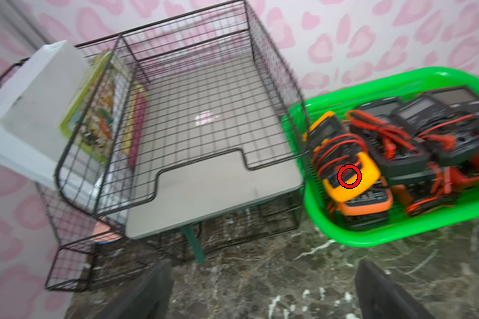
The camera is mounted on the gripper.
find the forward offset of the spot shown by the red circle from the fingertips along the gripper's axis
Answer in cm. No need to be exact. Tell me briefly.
Close to 15 centimetres.
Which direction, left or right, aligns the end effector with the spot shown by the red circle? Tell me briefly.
Right, no doubt.
